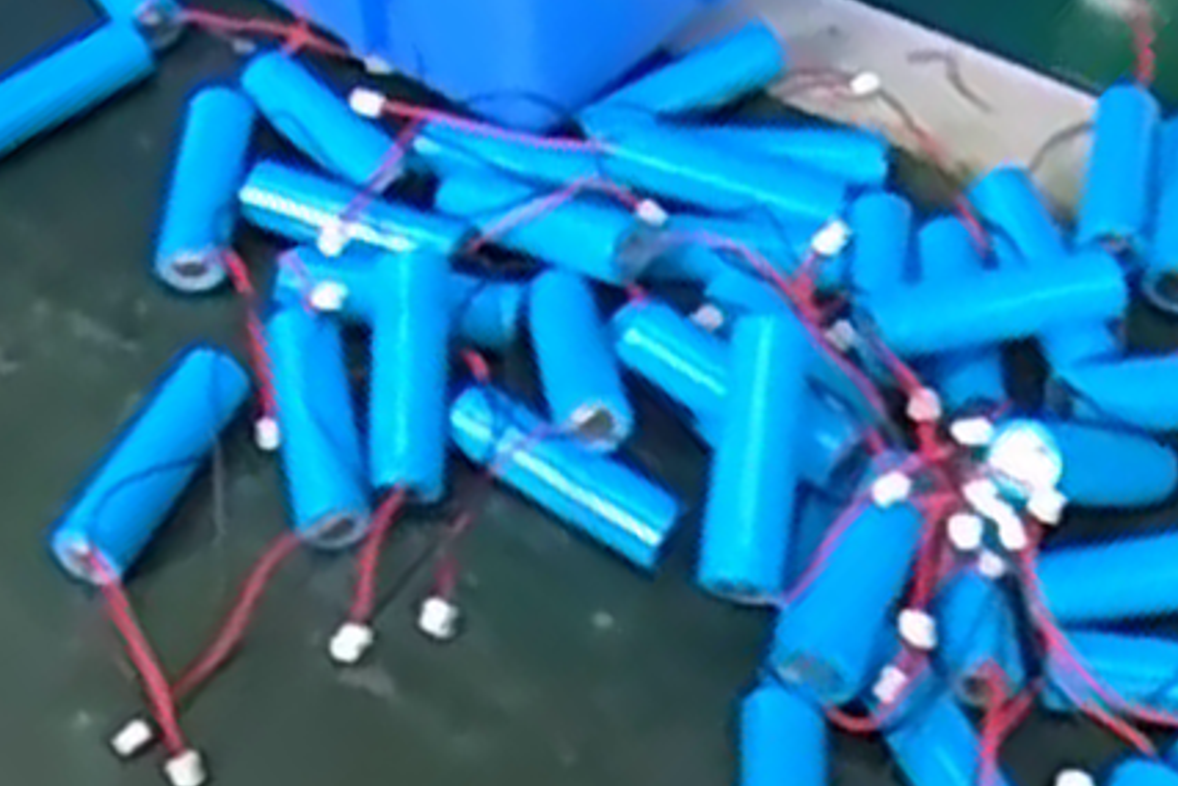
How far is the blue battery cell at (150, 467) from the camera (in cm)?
41.7
